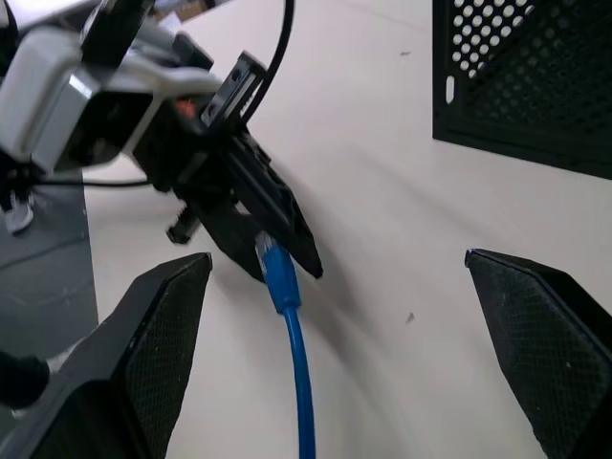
Give the depth of the spot at (41,68) relative to the camera.
Answer:
About 12.4 centimetres.
Which of the spot at (531,351) and the spot at (68,163) is the camera farther from?
Answer:
The spot at (68,163).
Is the spot at (286,210) less than 12 centimetres from the camera?
Answer:
No.
Please report the distance between the lens and the spot at (426,207).
Answer:
About 24.3 centimetres.
